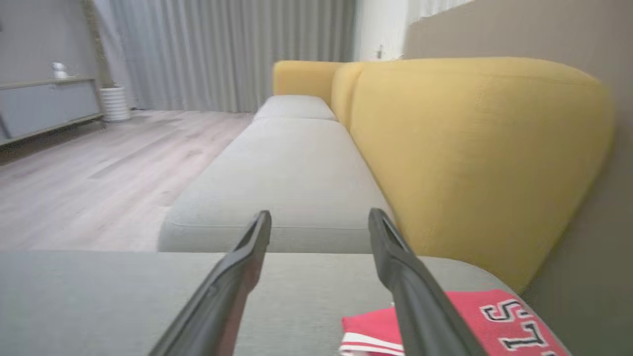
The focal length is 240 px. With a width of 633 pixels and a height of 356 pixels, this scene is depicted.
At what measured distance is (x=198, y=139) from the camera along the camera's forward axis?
86.29 inches

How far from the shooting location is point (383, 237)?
9.2 cm

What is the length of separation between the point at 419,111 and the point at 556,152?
0.267m

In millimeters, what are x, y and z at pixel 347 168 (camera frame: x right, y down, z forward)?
(97, -91, 757)

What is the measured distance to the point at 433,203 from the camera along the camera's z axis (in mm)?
504

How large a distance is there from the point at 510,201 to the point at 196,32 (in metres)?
3.772

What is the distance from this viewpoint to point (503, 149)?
405mm

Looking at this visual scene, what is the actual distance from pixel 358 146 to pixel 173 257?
3.227 ft

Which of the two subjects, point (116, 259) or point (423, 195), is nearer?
point (116, 259)

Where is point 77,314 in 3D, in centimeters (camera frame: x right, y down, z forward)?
(-27.8, 13.6, 27.0)

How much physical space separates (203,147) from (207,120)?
1064 millimetres

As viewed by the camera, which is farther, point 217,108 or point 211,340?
point 217,108

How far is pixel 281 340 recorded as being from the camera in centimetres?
25.8

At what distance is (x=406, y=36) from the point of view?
1.419 metres

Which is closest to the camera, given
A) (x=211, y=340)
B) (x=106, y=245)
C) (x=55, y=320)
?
(x=211, y=340)

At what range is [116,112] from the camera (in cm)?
265.5

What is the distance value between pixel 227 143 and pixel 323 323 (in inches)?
82.56

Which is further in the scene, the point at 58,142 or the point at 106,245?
the point at 58,142

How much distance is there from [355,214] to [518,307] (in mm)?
342

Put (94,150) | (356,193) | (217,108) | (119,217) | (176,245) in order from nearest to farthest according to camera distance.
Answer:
(176,245), (356,193), (119,217), (94,150), (217,108)

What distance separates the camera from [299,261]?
1.267ft

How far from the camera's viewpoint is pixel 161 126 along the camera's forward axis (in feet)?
8.416

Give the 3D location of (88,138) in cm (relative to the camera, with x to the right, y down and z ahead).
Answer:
(-207.2, -54.0, 213.8)
